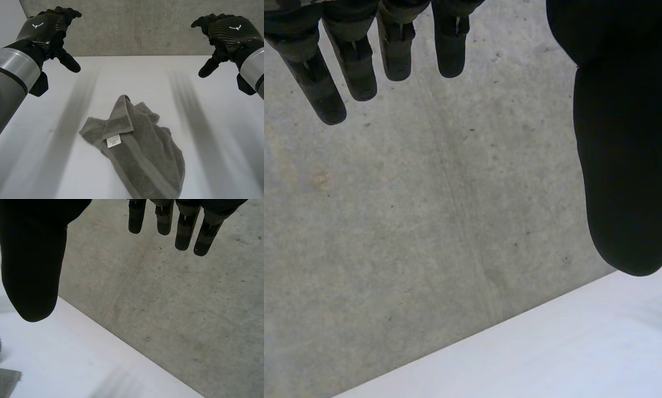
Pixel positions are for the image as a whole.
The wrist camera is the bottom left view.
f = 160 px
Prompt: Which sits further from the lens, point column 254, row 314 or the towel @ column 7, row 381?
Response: point column 254, row 314

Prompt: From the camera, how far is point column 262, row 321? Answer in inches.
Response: approximately 21.9in

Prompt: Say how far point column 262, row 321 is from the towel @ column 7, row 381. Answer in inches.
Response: approximately 29.2in

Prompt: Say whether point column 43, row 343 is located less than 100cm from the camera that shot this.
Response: yes

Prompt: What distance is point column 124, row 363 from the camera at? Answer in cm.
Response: approximately 56.9cm

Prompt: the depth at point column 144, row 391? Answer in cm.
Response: approximately 49.0cm

